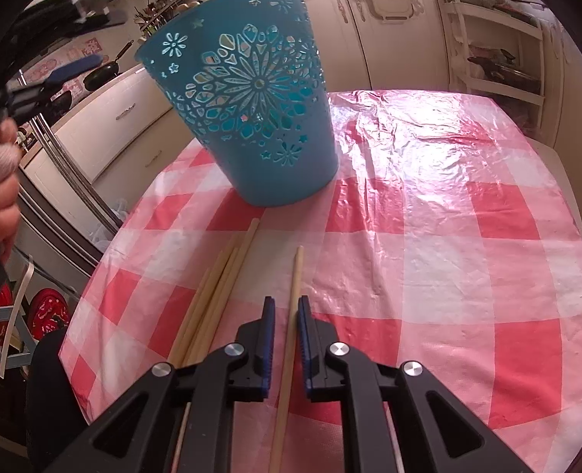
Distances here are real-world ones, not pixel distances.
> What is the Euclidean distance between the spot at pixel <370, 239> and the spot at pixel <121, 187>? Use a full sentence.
The vector from the spot at pixel <370, 239> to the spot at pixel <121, 187> has a length of 1.245 metres.
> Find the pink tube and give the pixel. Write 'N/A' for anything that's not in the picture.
N/A
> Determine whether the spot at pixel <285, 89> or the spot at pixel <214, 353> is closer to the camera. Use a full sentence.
The spot at pixel <285, 89> and the spot at pixel <214, 353> differ in depth, and the closer of them is the spot at pixel <214, 353>.
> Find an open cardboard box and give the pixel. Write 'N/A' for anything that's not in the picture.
N/A
